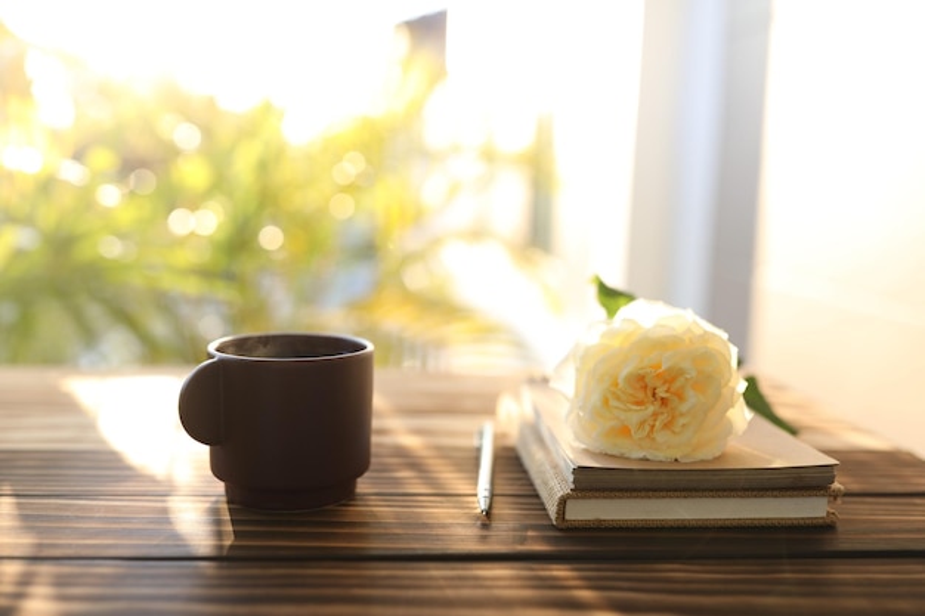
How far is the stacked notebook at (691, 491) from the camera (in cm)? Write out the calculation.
Opposite edges: (511, 438), (843, 489)
Actual span across the line of sight ≈ 19.7 cm
Span in pixels = √((843 - 511)² + (489 - 438)²) = 336 px
Focal length ≈ 820 px
Depth = focal length · actual span / span in pixels = 820 · 19.7 / 336 = 48.1 cm
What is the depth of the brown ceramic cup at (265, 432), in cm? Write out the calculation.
Opposite edges: (178, 416), (372, 416)
Actual span across the line of sight ≈ 11.5 cm
Span in pixels = 372 - 178 = 194 px
Depth = focal length · actual span / span in pixels = 820 · 11.5 / 194 = 48.6 cm
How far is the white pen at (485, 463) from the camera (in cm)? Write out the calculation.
Opposite edges: (486, 421), (484, 515)
Actual span across the line of sight ≈ 6.6 cm
Span in pixels = √((486 - 484)² + (515 - 421)²) = 94 px
Depth = focal length · actual span / span in pixels = 820 · 6.6 / 94 = 57.6 cm
